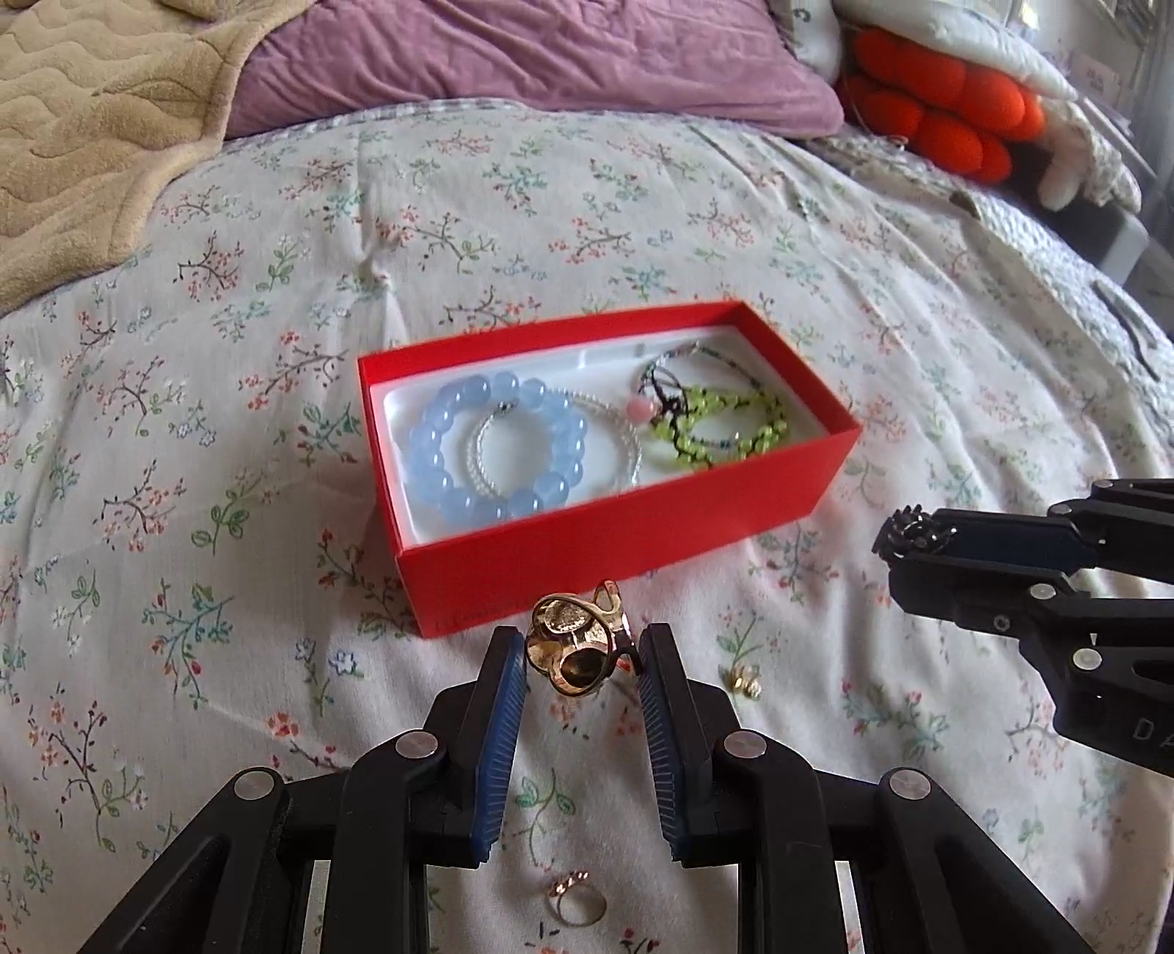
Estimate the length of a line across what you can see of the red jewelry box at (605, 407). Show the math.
True span ≈ 10.9 cm
Opposite edges: (582, 317), (647, 571)
Span in pixels = √((647 - 582)² + (571 - 317)²) = 262 px
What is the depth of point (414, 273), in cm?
30.7
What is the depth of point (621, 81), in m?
0.503
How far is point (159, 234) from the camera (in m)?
0.283
